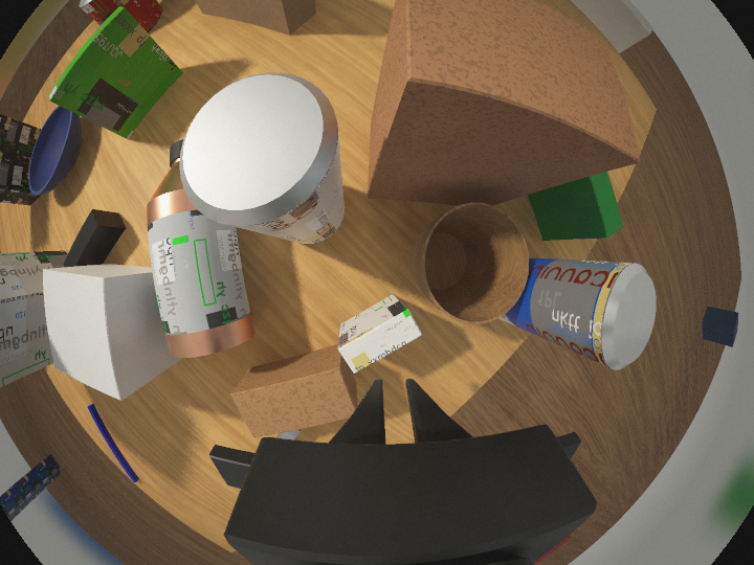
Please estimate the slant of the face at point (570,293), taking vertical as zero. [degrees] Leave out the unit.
0
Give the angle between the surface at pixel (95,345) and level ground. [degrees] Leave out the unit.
0
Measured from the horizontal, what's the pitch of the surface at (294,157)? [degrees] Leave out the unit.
0
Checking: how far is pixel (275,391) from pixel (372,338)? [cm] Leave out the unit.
7.4
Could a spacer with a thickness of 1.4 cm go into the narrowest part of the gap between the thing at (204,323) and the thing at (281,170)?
Yep.
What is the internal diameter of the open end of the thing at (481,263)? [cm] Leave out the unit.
6.4
